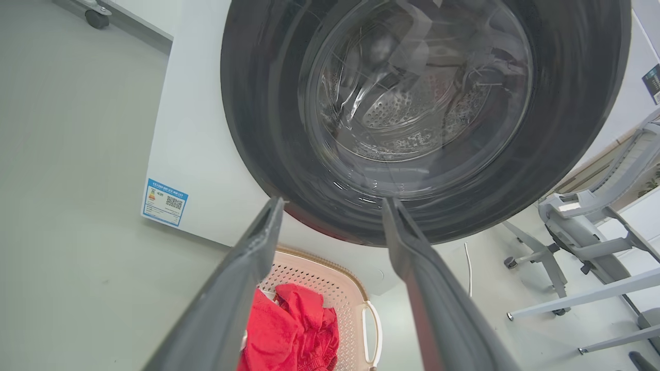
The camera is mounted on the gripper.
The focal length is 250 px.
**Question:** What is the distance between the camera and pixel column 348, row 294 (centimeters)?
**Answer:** 53.3 centimeters.

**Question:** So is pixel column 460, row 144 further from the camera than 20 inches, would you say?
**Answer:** No

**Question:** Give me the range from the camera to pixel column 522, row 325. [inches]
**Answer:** About 46.4 inches from the camera.

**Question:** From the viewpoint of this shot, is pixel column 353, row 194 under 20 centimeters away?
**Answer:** No

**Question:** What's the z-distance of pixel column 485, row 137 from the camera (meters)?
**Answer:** Pixel column 485, row 137 sits about 0.379 meters away.

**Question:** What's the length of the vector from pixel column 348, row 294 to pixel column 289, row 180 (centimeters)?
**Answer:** It's about 29.4 centimeters.

